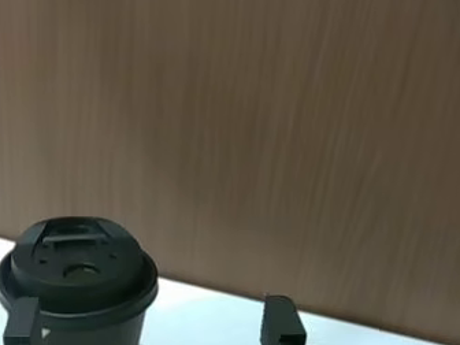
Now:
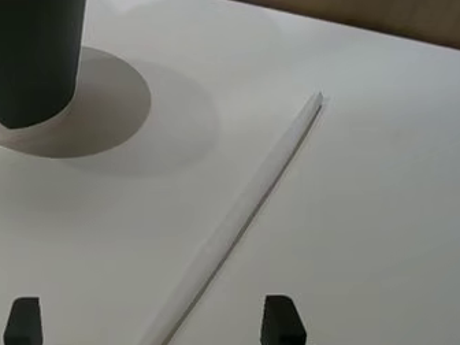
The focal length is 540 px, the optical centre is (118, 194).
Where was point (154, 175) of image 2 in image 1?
out of view
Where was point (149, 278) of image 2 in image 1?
out of view
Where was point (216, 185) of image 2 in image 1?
out of view
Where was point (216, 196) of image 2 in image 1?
out of view
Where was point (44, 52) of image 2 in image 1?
out of view
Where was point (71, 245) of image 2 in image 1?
out of view
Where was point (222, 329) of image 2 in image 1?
out of view
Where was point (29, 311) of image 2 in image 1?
on the gripper
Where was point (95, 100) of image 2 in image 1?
out of view
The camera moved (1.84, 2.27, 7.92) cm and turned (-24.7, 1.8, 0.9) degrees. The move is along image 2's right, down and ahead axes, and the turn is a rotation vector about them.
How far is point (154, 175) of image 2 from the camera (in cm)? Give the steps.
Match in image 1: out of view, so can't triangulate
Depth by eye: about 25.9 cm
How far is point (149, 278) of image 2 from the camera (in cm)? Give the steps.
Match in image 1: out of view, so can't triangulate
Depth by eye: about 22.2 cm
